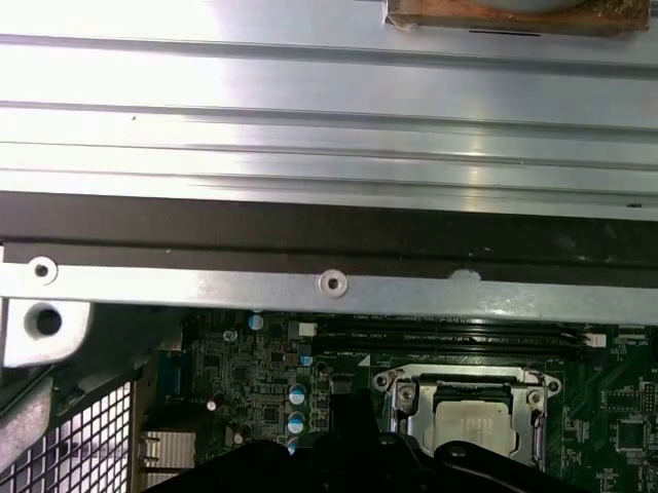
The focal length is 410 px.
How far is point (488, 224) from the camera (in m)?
0.069
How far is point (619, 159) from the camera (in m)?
0.256
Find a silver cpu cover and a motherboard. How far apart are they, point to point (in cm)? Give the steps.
Silver cpu cover: pixel (485, 406), depth ≈ 21.1 cm
Motherboard: pixel (261, 372), depth ≈ 21.7 cm
Gap across the image ≈ 11.8 cm
Depth gap = 21.7 - 21.1 = 0.6 cm
Straight-line distance = sqrt(gap across the image^2 + depth gap^2) = sqrt(11.8^2 + 0.6^2) = 11.8 cm
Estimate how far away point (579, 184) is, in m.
0.255
